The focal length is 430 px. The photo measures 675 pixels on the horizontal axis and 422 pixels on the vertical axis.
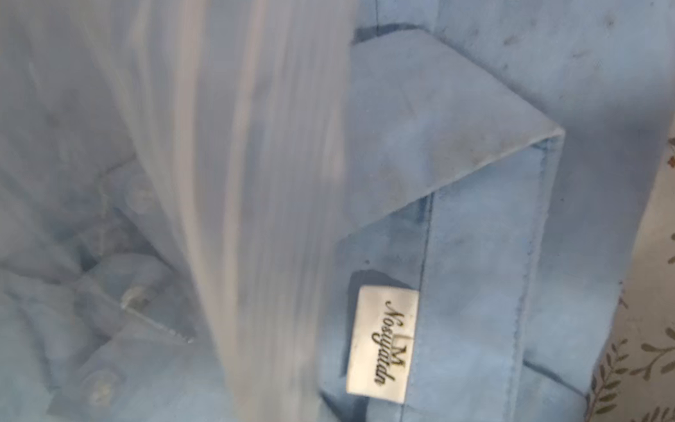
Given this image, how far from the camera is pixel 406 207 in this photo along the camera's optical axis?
13.0cm

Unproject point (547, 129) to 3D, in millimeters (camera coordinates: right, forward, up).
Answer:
(59, 124, 21)

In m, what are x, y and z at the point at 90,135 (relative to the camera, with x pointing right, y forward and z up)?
(-0.085, 0.147, 0.024)

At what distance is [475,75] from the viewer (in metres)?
0.132

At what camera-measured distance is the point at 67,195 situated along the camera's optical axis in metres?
0.146

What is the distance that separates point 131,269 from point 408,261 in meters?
0.091

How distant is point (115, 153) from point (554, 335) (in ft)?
0.503

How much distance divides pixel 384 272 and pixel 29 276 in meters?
0.121

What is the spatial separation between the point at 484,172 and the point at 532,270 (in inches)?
1.18

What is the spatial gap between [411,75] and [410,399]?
9.4cm

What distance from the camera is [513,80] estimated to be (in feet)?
0.446

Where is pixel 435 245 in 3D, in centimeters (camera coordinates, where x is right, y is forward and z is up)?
(2.9, 12.8, -1.0)

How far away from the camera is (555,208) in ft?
0.441

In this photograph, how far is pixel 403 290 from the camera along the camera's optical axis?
0.131m

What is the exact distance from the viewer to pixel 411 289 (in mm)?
130

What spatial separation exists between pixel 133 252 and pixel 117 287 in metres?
0.012

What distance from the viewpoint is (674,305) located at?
0.161m

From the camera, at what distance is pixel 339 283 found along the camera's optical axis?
0.134 metres
